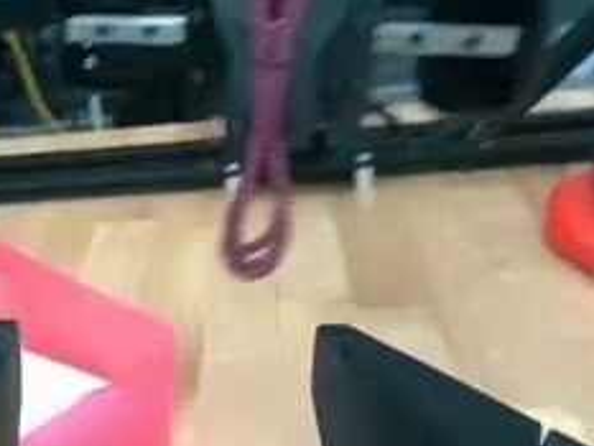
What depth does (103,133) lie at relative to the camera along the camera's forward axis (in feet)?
2.785

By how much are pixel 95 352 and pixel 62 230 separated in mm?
235

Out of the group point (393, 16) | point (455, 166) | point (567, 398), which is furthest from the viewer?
point (455, 166)

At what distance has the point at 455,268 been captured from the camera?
588 millimetres

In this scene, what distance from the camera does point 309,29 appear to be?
0.963 ft

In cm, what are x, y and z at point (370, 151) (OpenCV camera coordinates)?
(5.8, -6.1, 73.5)

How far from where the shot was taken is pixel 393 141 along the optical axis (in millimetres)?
753

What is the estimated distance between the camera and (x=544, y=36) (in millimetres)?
329

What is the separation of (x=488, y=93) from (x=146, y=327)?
190mm

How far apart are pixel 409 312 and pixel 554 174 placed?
24.4cm

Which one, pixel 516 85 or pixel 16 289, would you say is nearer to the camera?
pixel 516 85

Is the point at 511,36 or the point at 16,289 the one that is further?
the point at 16,289

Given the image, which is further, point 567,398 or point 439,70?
point 567,398

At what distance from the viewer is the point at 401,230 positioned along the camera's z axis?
64.1 centimetres

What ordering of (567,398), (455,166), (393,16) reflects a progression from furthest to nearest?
1. (455,166)
2. (567,398)
3. (393,16)

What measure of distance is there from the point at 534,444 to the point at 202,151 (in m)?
0.701

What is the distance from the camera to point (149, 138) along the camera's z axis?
838mm

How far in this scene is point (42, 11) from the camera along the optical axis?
0.992 meters

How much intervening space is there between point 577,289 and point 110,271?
30.5cm

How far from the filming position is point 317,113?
293 millimetres

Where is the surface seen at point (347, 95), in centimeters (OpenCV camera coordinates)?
(1.7, -4.7, 31.7)

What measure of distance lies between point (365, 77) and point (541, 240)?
1.107ft

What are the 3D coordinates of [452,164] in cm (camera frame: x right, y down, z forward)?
(12.3, -4.9, 73.6)
